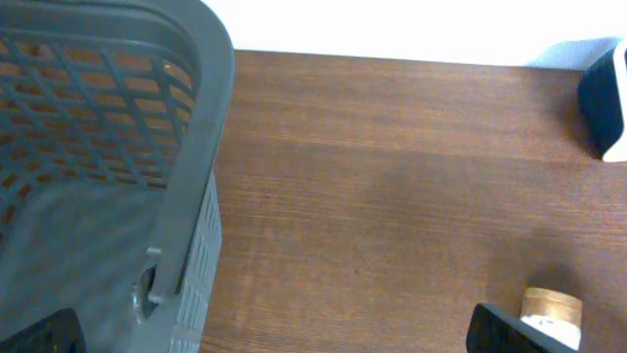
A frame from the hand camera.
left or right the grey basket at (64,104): Left.
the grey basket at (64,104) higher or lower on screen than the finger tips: Higher.
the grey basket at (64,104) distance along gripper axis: 10.0 inches.
